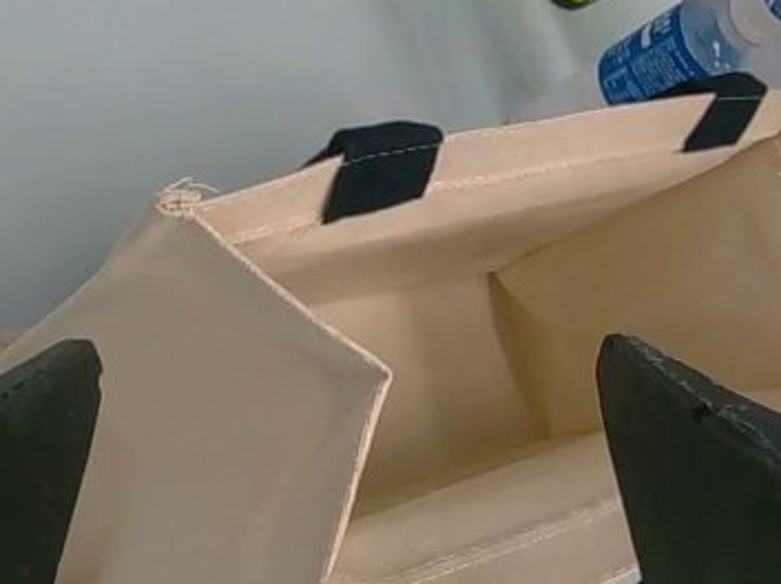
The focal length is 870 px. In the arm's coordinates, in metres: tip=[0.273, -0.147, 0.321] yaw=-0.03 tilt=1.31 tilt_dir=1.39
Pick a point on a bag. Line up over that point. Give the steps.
Bag: at (350, 430)
Spot straight below the gripper: (17, 512)
Offset right in the picture ~ 0.041 m
Offset up in the picture ~ 0.002 m
Picture right, in the arm's axes = (cos(yaw), sin(yaw)) = (cos(-0.03), sin(-0.03)) = (1.000, -0.030)
Picture up, in the arm's axes = (-sin(yaw), cos(yaw)) = (0.030, 1.000)
Move = offset right * picture right + offset up * picture up = 0.041 * (1.000, -0.030) + 0.002 * (0.030, 1.000) = (0.041, 0.001) m
Goal = tip + move = (0.273, -0.147) + (0.041, 0.001) = (0.314, -0.146) m
Distance to move = sqrt(0.041**2 + 0.001**2) = 0.041 m
Lined up to begin with (within 0.02 m)? 0.041 >= 0.02, so no
